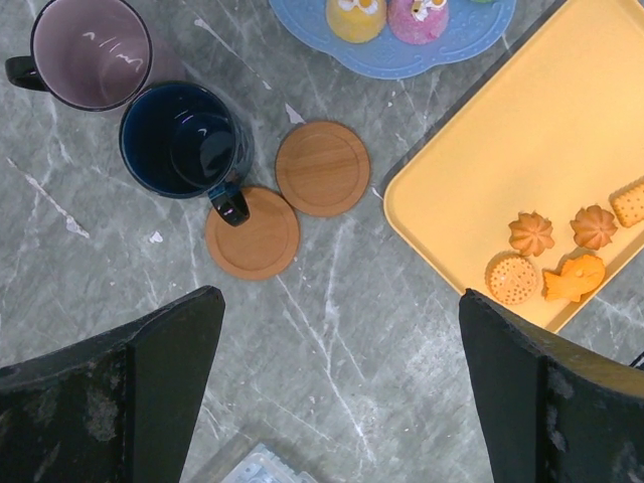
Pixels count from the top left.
What's the depth to the mauve mug at (92, 50)?
388 mm
From the viewpoint of this shot, is the dark-blue mug at (182, 139) under 500 mm away?
Yes
the depth at the point at (185, 411)?
121 mm
Which lies at the greater depth: the point at (459, 422) or the point at (621, 454)?
The point at (459, 422)
what depth is the point at (242, 21) at
412 mm
How much distance separates the camera from the point at (400, 329)?
431 mm
please estimate depth for the point at (21, 173)
437 mm
Along the viewing direction, how far away is the point at (582, 327)?
420 mm
